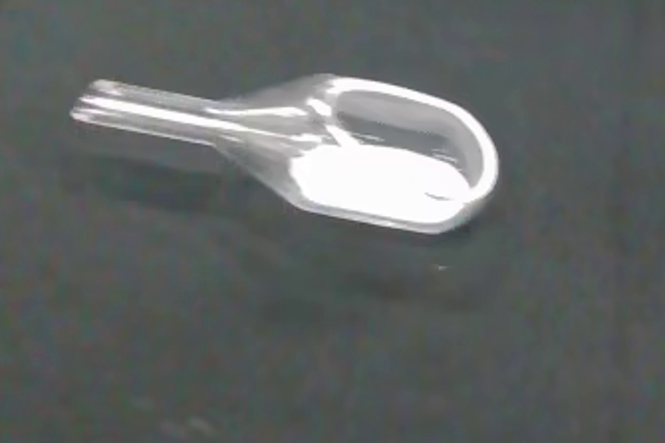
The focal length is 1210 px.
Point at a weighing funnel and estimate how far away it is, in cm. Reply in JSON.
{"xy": [354, 163], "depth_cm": 31.9}
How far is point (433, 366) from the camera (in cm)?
29.2
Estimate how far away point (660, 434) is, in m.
0.290
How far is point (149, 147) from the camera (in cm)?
31.5
